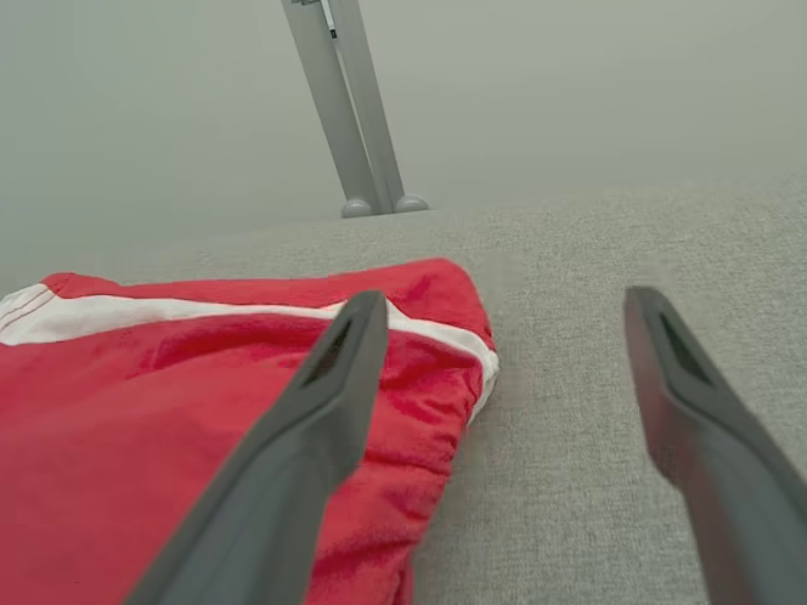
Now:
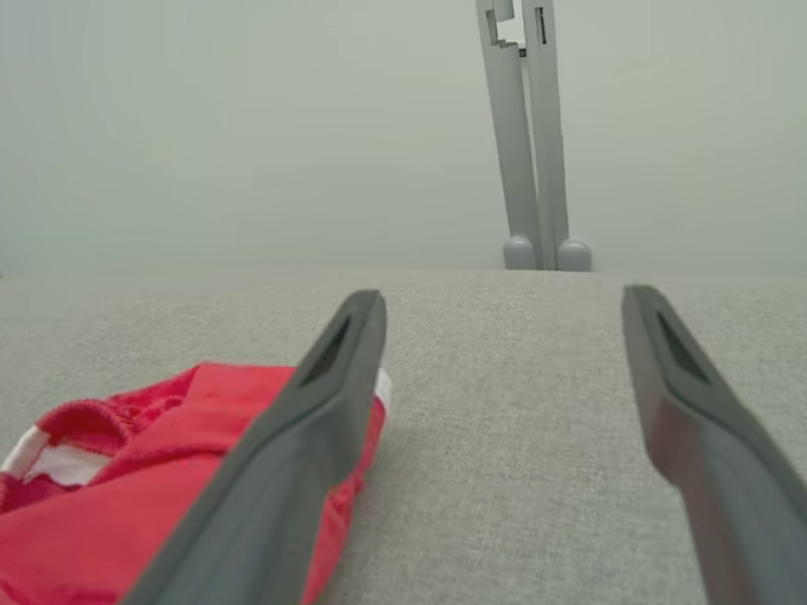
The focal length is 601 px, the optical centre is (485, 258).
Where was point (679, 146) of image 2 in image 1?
[491, 89]
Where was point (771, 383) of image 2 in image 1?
[544, 273]
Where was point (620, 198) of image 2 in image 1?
[445, 147]
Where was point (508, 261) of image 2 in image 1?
[347, 216]
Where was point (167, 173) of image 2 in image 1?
out of view
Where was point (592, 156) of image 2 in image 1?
[411, 107]
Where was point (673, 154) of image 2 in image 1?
[487, 98]
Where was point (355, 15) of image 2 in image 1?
out of view
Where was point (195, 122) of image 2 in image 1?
out of view
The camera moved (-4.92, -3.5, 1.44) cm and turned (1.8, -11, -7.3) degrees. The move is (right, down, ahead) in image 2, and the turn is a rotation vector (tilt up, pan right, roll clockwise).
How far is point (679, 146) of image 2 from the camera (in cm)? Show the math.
Match in image 1: (491, 89)
Lens distortion: small
With the camera's turn undone = (491, 89) rotated by (-1.8, 11, 7.3) degrees = (628, 115)
Disparity in x = 628 - 679 = -51 px
Pixels from centre = 628 - 485 = 143 px
Depth = (focal length · move right - pixels from centre · move ahead) / disparity = (601 · (-4.92) - 143 · 1.44) / (-51) = (-2956.92 - 205.92) / (-51) = -3162.84 / (-51) = 62.0 cm
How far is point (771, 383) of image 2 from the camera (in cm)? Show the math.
Match in image 1: (544, 273)
Lens distortion: small
With the camera's turn undone = (544, 273) rotated by (-1.8, 11, 7.3) degrees = (660, 308)
Disparity in x = 660 - 771 = -111 px
Pixels from centre = 660 - 485 = 175 px
Depth = (focal length · move right - pixels from centre · move ahead) / disparity = (601 · (-4.92) - 175 · 1.44) / (-111) = (-2956.92 - 252) / (-111) = -3208.92 / (-111) = 28.9 cm
